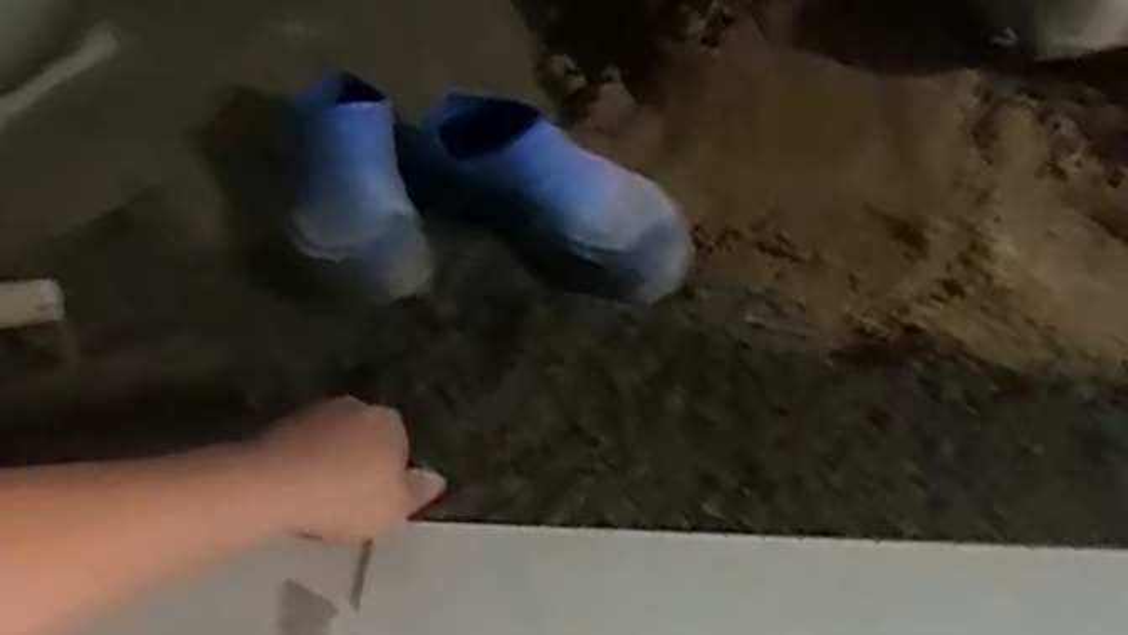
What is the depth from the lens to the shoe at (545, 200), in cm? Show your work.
Opposite edges: (399, 123), (683, 282)
Physical size across the line of sight ≈ 26.2 cm
Size in pixels = √((683 - 399)² + (282 - 123)²) = 325 px
Focal length ≈ 990 px
Distance = focal length × physical size / size in pixels = 990 × 26.2 / 325 = 79.8 cm
